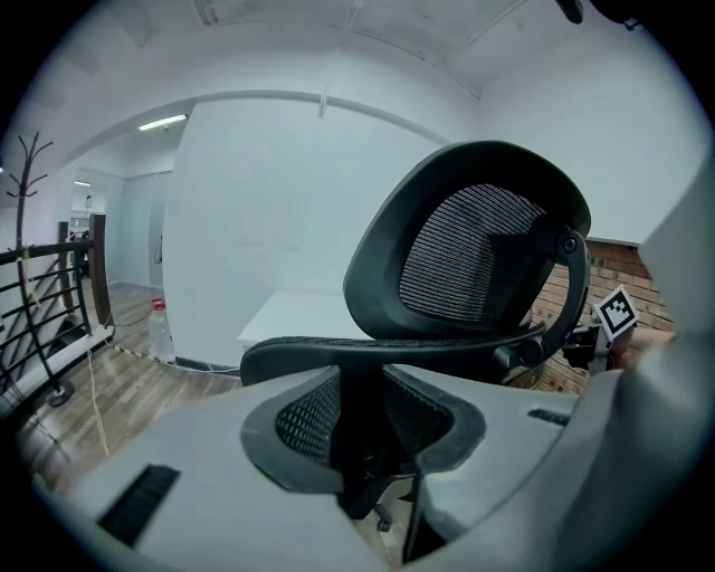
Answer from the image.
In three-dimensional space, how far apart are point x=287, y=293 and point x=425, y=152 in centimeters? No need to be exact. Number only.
146
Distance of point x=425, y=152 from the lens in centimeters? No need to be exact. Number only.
107
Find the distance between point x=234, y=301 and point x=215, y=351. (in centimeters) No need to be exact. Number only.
48
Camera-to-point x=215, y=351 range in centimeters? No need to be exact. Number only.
102
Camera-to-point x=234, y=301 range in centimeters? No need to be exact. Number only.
99
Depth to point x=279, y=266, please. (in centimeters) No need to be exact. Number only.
102
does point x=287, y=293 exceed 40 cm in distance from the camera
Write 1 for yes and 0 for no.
1
